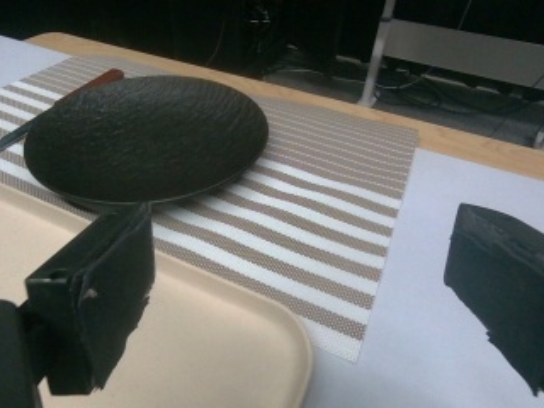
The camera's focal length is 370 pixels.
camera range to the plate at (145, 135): 14 inches
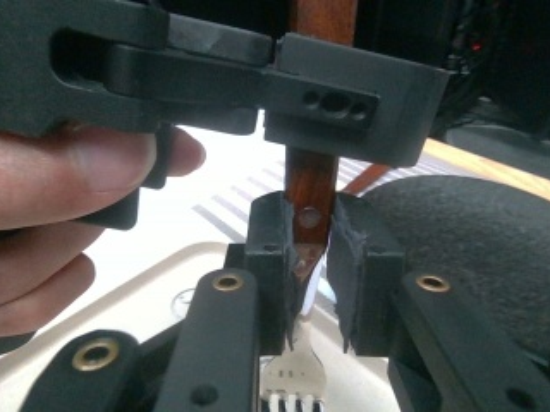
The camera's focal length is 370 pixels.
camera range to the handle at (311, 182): 3 inches
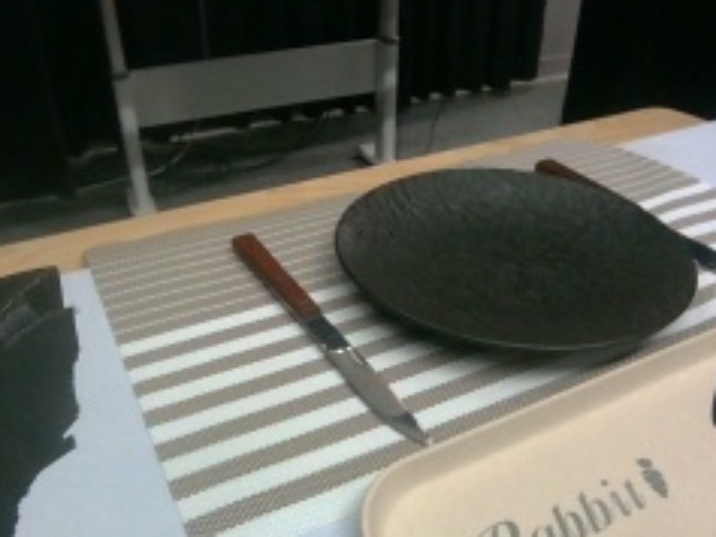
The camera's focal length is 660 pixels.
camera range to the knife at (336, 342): 14 inches
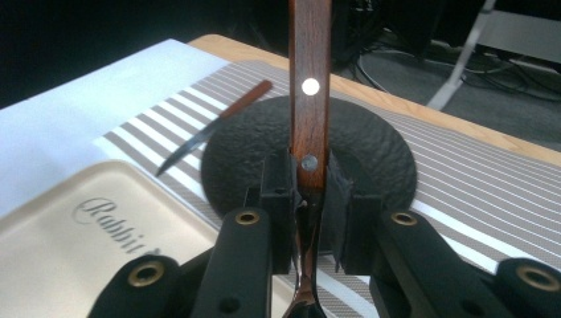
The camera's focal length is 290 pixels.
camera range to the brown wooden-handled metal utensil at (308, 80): 3 inches
